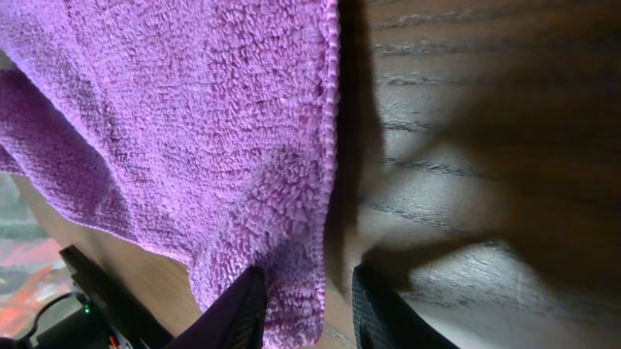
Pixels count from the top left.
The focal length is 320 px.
Operator: please estimate depth for the point at (166, 46)
A rough figure will do. Answer in a sentence.
Robot: It's 10 cm away.
Operator: Based on this photo, what's the distance between the point at (254, 47) and the point at (183, 71)? A rough figure will do. Tell me briefly.
Robot: About 4 cm.
Operator: The point at (254, 47) vs the point at (183, 71), which is nearer the lens? Tell me briefly.
Robot: The point at (254, 47).
Operator: Which one is farther, camera-wise: the point at (180, 215) or the point at (311, 29)? Answer in a sentence.
Robot: The farther one is the point at (180, 215).
Operator: How far off is the point at (35, 206) from whoever took this picture? A rough figure will do. Answer in a sentence.
Robot: I'd say 67 cm.
